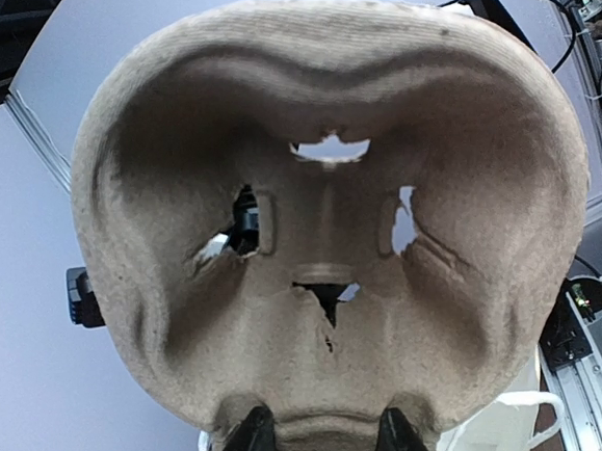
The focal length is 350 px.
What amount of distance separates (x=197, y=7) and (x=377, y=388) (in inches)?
25.37

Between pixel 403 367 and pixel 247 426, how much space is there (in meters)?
0.046

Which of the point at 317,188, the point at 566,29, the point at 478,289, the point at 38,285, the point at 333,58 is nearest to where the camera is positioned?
the point at 333,58

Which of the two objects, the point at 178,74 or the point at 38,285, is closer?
the point at 178,74

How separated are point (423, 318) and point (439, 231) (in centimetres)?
2.7

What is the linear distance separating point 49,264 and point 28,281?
0.066 m

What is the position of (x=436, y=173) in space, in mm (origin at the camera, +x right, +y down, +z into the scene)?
(35, -14, 85)

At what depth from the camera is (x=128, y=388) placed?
63.9 cm

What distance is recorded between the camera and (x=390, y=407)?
81 millimetres

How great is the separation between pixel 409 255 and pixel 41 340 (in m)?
0.731

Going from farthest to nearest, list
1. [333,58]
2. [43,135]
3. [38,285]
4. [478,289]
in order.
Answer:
1. [43,135]
2. [38,285]
3. [478,289]
4. [333,58]

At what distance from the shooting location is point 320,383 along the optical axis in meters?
0.089

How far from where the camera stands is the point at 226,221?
3.63 inches

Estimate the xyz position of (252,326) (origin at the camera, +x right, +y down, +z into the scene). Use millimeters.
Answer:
(-14, 29, 98)

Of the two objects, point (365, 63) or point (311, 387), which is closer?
point (365, 63)

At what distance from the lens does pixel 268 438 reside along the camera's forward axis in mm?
73

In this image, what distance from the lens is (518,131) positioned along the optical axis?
56 mm

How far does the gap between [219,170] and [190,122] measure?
0.92 inches

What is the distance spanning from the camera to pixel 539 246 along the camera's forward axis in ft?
0.196

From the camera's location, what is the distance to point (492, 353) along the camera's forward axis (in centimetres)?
7.1

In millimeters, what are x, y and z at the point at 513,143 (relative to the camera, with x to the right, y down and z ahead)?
(42, -17, 59)

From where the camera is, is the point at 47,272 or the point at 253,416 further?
the point at 47,272

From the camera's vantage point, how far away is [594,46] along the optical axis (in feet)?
1.237
